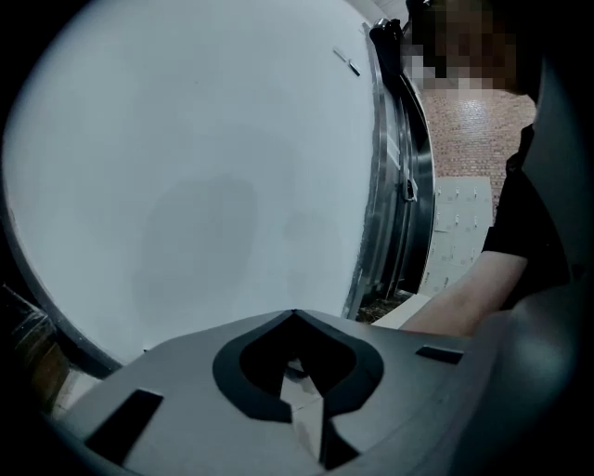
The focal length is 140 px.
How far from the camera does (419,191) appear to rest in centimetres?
157.4

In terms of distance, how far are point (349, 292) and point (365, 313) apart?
0.569 meters

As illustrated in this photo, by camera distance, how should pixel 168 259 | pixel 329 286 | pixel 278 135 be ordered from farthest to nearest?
pixel 329 286 → pixel 278 135 → pixel 168 259

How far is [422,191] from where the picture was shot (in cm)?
154.9

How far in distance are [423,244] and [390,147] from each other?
1.312m

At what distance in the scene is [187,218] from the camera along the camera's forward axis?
0.674 feet

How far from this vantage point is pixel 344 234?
43.1 cm

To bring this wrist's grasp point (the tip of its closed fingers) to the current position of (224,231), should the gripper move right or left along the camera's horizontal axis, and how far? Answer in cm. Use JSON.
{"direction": "left", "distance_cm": 14.3}

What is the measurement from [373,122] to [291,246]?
2.245 feet

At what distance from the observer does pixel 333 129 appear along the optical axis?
0.370 m

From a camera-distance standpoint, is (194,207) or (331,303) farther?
(331,303)

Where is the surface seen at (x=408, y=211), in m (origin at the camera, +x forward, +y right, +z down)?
(1.184, 1.126, -0.243)

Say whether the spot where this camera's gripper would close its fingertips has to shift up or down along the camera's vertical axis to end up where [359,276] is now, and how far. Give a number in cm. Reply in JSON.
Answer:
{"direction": "down", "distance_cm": 10.0}

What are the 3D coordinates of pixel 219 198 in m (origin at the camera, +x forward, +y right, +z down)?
(0.232, -0.140, -0.068)

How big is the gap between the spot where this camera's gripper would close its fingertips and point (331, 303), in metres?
0.388

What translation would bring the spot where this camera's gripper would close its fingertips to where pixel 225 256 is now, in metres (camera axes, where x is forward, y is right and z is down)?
(0.138, -0.142, -0.015)

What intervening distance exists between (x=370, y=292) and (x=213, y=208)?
122.9 centimetres

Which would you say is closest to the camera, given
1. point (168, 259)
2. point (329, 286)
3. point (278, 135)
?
point (168, 259)

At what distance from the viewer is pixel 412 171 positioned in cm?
119.8

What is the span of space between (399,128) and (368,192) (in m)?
1.434

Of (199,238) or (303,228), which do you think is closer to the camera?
(199,238)

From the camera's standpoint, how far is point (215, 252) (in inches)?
9.35

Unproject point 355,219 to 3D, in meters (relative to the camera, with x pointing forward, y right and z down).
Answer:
(0.457, 0.202, -0.054)

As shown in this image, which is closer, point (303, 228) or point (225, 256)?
point (225, 256)

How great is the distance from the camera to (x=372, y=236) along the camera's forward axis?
0.500 metres

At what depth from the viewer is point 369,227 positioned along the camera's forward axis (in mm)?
490

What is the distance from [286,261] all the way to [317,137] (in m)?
0.344
